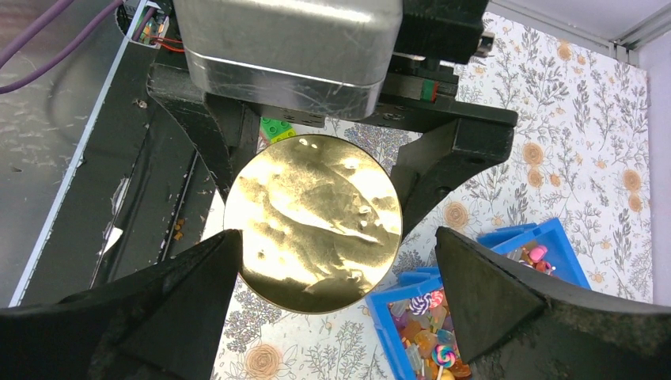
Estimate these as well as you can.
left or right from the gripper to the round gold lid	left
end effector approach distance the round gold lid	0.014 m
